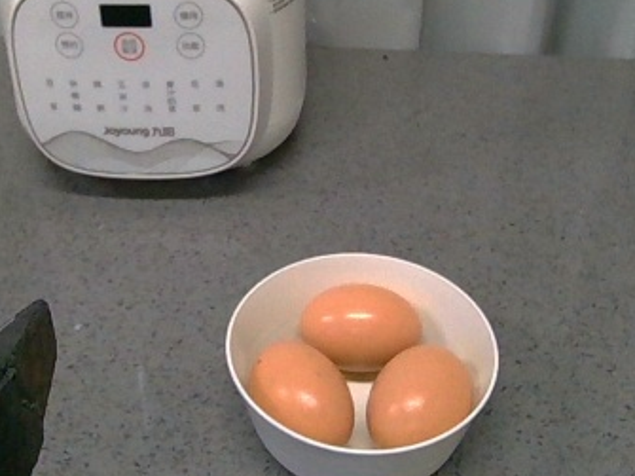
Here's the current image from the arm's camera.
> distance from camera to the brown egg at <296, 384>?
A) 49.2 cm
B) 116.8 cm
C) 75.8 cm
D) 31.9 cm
D) 31.9 cm
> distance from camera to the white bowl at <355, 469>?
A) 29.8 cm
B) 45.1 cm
A) 29.8 cm
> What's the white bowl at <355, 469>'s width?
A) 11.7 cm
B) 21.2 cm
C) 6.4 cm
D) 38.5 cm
A) 11.7 cm
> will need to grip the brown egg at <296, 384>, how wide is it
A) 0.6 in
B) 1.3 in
B) 1.3 in
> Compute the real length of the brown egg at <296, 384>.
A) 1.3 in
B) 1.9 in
B) 1.9 in
